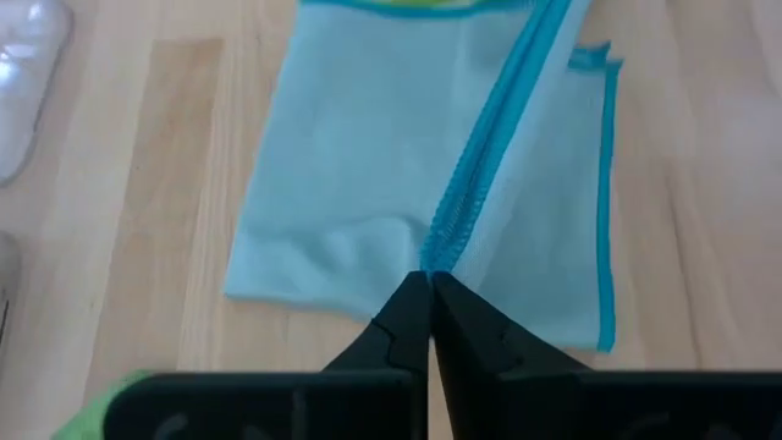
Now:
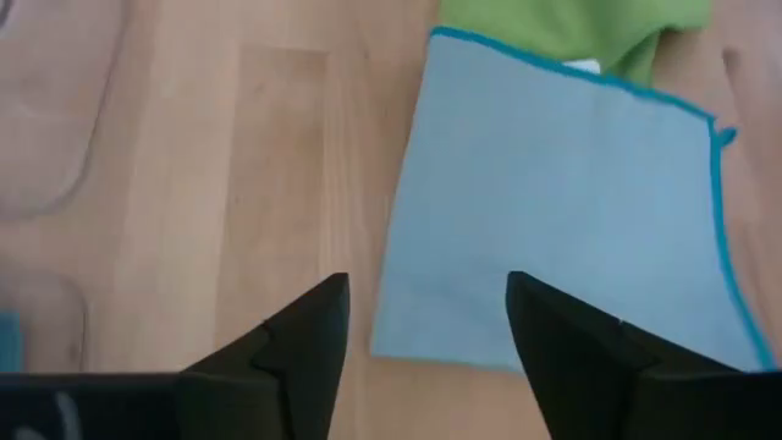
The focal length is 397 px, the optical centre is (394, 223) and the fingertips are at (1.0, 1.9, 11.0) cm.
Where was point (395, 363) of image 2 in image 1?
[246, 302]
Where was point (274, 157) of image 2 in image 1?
[170, 133]
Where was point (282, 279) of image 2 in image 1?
[166, 231]
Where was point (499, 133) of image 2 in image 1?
[364, 86]
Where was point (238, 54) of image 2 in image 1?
[150, 50]
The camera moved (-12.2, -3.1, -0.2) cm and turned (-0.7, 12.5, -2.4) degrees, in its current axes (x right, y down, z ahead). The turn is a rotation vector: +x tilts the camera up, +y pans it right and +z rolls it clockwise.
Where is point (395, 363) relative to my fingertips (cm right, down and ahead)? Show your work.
Match in image 1: (246, 302)
Lens distortion: small
With the camera's turn undone = (246, 302) rotated by (0.7, -12.5, 2.4) degrees = (134, 297)
Shift in x = 134 - 395 = -261 px
Pixels from centre = 134 - 394 = -260 px
Depth = (focal length · move right - pixels from centre · move ahead) / shift = (397 · (-12.2) - (-260) · (-0.2)) / (-261) = (-4843.4 - 52) / (-261) = -4895.4 / (-261) = 18.8 cm
Right of the camera = (x - centre x) · depth / focal length = (395 - 394) · 18.8 / 397 = 0.0 cm
Down from the camera = (y - centre y) · depth / focal length = (363 - 223) · 18.8 / 397 = 6.6 cm
Offset = (right, down, depth) - fingertips = (0.0, 6.6, 18.8) - (1.0, 1.9, 11.0) = (-1.0, 4.7, 7.8) cm
If I closed now, would that point be between the fingertips? no
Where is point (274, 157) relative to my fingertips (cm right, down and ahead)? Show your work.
Match in image 1: (170, 133)
Lens distortion: small
With the camera's turn undone = (170, 133) rotated by (0.7, -12.5, 2.4) degrees = (41, 99)
Shift in x = 41 - 274 = -233 px
Pixels from centre = 41 - 394 = -353 px
Depth = (focal length · move right - pixels from centre · move ahead) / shift = (397 · (-12.2) - (-353) · (-0.2)) / (-233) = (-4843.4 - 70.6) / (-233) = -4914 / (-233) = 21.1 cm
Right of the camera = (x - centre x) · depth / focal length = (274 - 394) · 21.1 / 397 = -6.4 cm
Down from the camera = (y - centre y) · depth / focal length = (157 - 223) · 21.1 / 397 = -3.5 cm
Offset = (right, down, depth) - fingertips = (-6.4, -3.5, 21.1) - (1.0, 1.9, 11.0) = (-7.4, -5.4, 10.1) cm
If I closed now, would that point be between the fingertips? no
